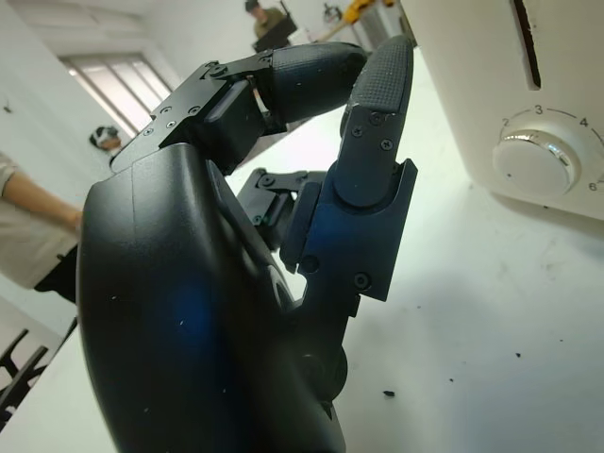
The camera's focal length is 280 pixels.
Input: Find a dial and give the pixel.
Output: (532,161)
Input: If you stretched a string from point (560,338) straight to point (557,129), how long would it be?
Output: 7.8 cm
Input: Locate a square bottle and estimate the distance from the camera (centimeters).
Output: not in the image
